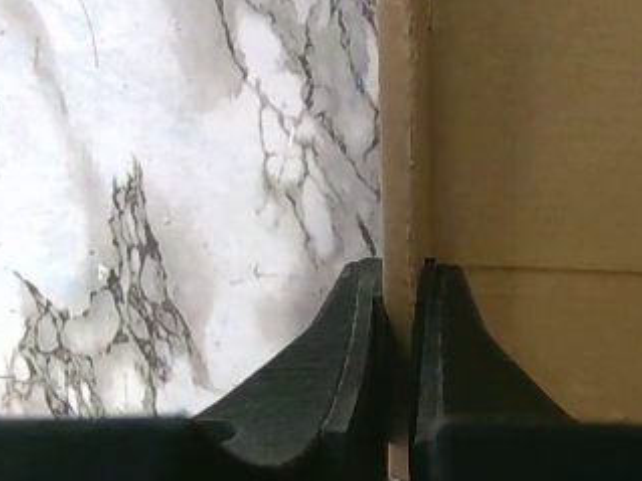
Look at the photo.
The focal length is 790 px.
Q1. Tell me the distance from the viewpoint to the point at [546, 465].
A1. Close to 3.3cm.

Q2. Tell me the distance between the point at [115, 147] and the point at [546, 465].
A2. They're about 24.3cm apart.

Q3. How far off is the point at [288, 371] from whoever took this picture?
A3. Looks like 9.5cm.

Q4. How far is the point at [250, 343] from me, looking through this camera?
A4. Estimated at 26.1cm.

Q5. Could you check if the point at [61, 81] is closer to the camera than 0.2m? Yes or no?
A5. No.

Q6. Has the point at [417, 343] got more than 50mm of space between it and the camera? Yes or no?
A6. Yes.

